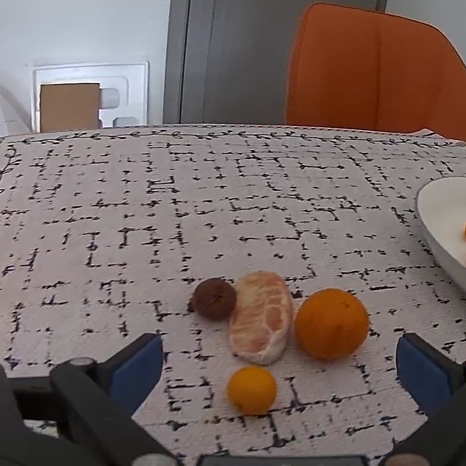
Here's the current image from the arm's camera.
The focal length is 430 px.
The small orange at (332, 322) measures 1.6 in across.
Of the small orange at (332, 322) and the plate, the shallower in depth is the small orange.
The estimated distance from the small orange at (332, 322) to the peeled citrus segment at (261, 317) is 1.6 in.
